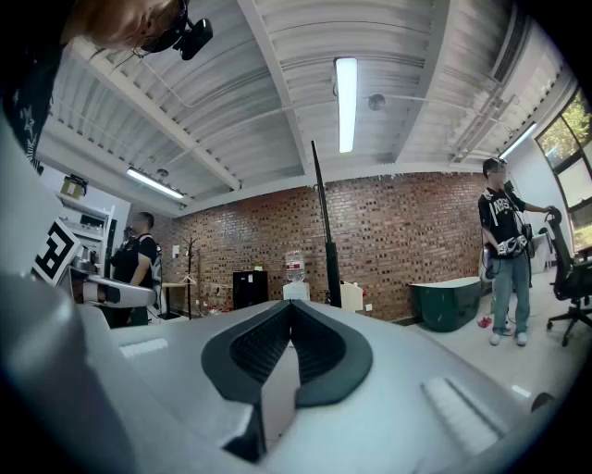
Camera distance of the surface at (x=376, y=226) (meters)? Leave out the unit.
=> 1.67
So how far away from us is the surface at (x=294, y=229) in this picture (meters)? Leave out the unit.
=> 1.92
Identify whichever of the surface at (x=236, y=147) and the surface at (x=199, y=122) lies farther from the camera.
=> surface at (x=236, y=147)
what is distance of the surface at (x=178, y=225) to the camera
Report lengths in meters. Leave out the unit.
=> 2.52
Checking: how far is the surface at (x=215, y=143) from my camera right now (meters)? Leave out the unit.
=> 1.48
How far is the surface at (x=408, y=240) from where the picture was taken (meters)? Leave out the unit.
=> 1.53
